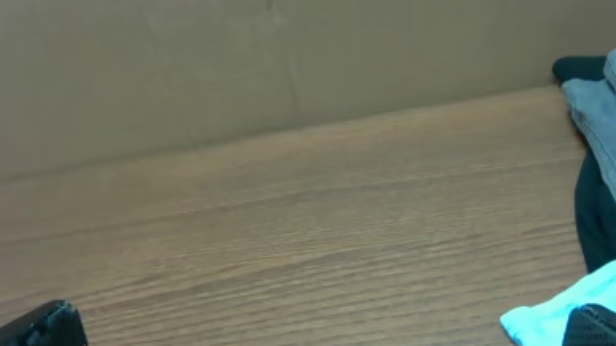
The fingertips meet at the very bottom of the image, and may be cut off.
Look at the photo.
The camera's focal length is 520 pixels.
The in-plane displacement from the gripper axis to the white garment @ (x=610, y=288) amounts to 17.0 centimetres right and 13.4 centimetres down.
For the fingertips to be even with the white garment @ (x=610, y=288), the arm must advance 17.0 centimetres.
